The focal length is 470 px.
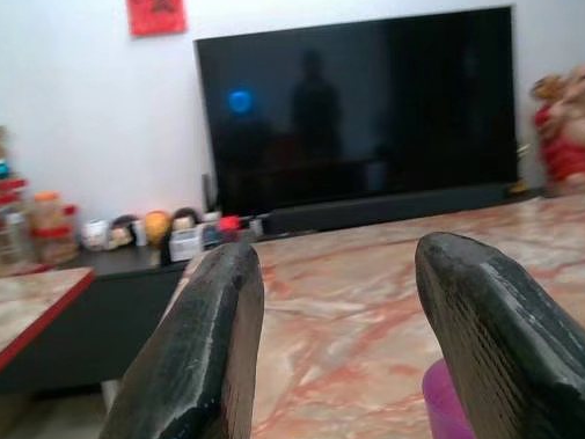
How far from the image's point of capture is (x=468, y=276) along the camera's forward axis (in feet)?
0.252

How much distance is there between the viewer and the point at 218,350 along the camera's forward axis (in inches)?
2.50

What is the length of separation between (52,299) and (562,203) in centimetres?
94.3

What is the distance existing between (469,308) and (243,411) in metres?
0.039

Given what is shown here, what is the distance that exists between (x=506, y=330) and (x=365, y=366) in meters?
0.385

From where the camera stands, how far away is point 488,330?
6.8 centimetres

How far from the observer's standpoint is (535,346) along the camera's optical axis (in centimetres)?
6.2

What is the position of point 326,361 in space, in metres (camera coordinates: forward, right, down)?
(0.447, 0.032, 0.135)

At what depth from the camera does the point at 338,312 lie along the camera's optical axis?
21.60 inches

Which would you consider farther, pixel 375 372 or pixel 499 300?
pixel 375 372

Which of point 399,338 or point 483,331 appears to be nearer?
point 483,331

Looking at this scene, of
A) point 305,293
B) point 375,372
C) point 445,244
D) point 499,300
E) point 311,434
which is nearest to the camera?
point 499,300

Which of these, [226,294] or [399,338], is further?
[399,338]

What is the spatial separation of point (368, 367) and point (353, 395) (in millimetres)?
42

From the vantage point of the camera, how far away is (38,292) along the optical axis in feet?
2.620

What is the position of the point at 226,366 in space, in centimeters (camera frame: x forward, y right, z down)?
(6.3, -0.9, 2.0)

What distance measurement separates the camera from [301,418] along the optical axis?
1.217 feet

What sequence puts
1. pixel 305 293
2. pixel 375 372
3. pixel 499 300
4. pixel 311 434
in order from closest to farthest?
pixel 499 300 → pixel 311 434 → pixel 375 372 → pixel 305 293

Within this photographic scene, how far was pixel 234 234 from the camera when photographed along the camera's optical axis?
58.04 inches

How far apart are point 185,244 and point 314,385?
40.68 inches

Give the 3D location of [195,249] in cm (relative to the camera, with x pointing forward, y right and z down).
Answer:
(139.2, -28.9, 8.7)

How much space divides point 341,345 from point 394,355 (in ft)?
0.183

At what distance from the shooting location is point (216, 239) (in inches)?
55.90
